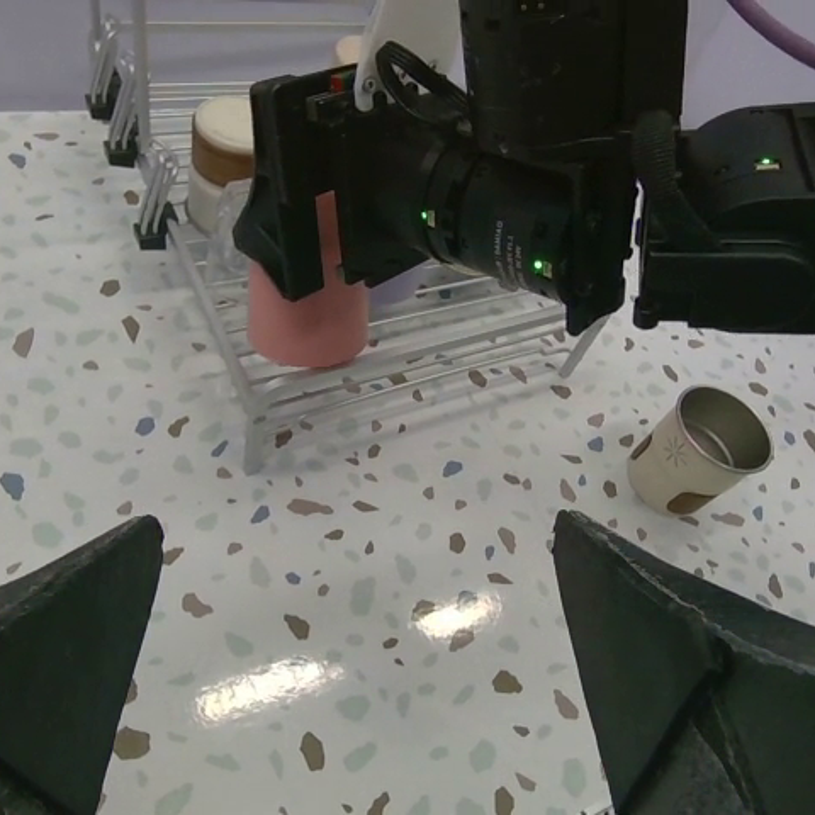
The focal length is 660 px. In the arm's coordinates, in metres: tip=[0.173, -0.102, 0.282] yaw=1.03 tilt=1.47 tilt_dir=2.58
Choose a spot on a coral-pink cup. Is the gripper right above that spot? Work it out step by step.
Coral-pink cup: pixel (314, 331)
Where the gripper would land: (265, 741)
Error right in the picture ≈ -0.002 m
Error up in the picture ≈ 0.199 m
Picture right, in the arm's axes = (cos(yaw), sin(yaw)) = (cos(1.03), sin(1.03)) = (0.515, 0.857)
Picture up, in the arm's axes = (-sin(yaw), cos(yaw)) = (-0.857, 0.515)
Move = error right × picture right + error up × picture up = -0.002 × (0.515, 0.857) + 0.199 × (-0.857, 0.515) = (-0.172, 0.101) m
Goal = tip + move = (0.173, -0.102) + (-0.172, 0.101) = (0.001, -0.001) m
Length of the move = √((-0.172)² + 0.101²) = 0.199 m
Lined up (within 0.02 m)? 0.199 ≥ 0.02, so no
